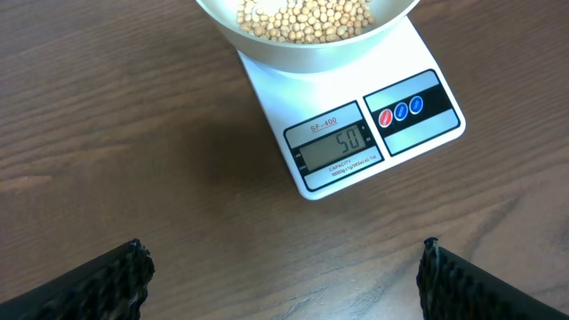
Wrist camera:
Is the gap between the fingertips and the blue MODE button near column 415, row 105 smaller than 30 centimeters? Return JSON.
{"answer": true}
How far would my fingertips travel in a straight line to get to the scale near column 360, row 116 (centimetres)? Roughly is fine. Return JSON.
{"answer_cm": 17}
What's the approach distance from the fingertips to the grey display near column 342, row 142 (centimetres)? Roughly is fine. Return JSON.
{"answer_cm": 15}
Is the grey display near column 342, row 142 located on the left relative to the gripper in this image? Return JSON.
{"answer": false}
